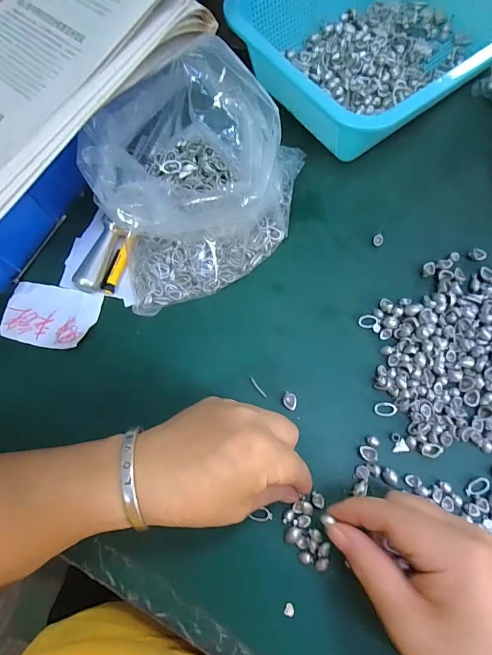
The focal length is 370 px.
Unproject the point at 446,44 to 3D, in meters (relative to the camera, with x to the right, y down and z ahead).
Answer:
(0.205, -0.290, 0.377)

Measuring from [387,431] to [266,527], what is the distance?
0.111 m

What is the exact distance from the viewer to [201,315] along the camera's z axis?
30.7cm

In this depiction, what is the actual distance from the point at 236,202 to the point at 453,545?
0.259 meters

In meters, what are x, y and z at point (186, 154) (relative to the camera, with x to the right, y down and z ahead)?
(-0.050, -0.144, 0.307)

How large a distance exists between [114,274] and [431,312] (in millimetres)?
262

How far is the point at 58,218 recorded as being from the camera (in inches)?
12.97

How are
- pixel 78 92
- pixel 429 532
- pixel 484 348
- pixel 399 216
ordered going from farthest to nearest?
pixel 399 216 > pixel 484 348 > pixel 78 92 > pixel 429 532

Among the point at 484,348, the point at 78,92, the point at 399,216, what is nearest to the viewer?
the point at 78,92

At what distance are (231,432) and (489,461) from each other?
195 millimetres

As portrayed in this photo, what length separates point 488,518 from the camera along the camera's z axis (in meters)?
0.254

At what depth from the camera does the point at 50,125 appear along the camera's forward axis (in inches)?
9.12

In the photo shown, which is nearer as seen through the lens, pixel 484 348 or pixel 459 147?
pixel 484 348

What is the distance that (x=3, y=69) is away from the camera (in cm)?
24.7

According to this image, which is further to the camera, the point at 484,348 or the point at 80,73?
the point at 484,348

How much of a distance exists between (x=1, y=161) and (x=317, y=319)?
24.0 centimetres

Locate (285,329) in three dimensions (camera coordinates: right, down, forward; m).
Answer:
(0.032, 0.001, 0.299)

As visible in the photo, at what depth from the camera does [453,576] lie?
0.175 m

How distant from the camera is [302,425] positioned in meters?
0.276

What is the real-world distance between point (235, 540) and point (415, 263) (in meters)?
0.261

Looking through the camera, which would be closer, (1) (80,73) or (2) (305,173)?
(1) (80,73)

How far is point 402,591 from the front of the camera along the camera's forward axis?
188mm

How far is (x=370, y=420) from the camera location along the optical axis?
277mm
